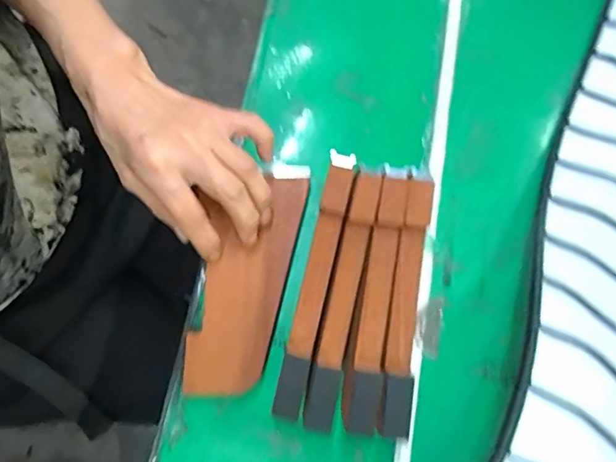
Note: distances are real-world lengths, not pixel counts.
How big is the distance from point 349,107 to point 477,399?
234 millimetres

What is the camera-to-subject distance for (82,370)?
423 mm

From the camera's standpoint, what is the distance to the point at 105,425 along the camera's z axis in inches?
16.99

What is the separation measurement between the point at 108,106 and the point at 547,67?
1.103 ft

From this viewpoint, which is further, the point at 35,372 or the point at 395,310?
the point at 35,372

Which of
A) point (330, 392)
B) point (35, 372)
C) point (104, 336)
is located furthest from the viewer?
point (104, 336)

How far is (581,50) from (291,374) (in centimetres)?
35.0

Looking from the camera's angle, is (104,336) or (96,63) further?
(104,336)

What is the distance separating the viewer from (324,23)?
394 millimetres

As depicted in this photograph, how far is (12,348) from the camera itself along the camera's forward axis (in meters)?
0.378

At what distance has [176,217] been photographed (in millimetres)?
283

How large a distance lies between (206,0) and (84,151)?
99.4 centimetres

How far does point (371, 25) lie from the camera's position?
0.395 meters

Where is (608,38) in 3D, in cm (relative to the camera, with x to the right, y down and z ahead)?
(25.6, -16.4, 39.9)

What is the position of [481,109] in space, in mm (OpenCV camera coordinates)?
(140, -98, 377)

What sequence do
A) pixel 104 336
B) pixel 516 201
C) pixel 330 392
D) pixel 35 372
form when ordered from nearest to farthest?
pixel 330 392, pixel 516 201, pixel 35 372, pixel 104 336

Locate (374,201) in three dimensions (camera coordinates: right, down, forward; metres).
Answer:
(0.038, -0.017, 0.267)

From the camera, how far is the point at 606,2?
411 mm

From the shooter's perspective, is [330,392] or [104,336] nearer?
[330,392]

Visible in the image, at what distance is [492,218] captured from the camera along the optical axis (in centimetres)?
34.6

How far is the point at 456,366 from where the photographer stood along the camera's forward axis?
0.314 m

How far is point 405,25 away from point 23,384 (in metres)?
0.443

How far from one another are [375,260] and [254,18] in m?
1.107
